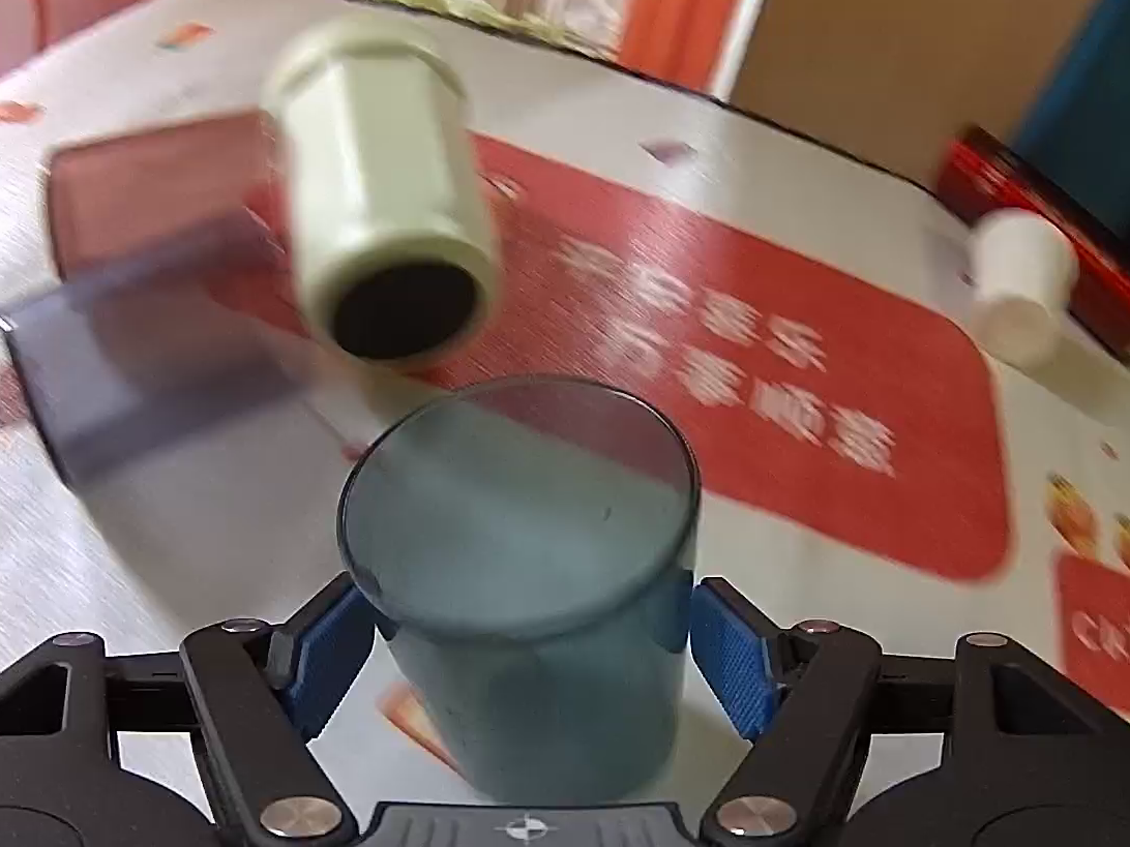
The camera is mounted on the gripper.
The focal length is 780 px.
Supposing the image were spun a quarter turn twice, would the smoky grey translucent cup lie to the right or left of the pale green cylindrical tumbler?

right

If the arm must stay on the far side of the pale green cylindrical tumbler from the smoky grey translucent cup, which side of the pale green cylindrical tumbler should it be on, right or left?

right

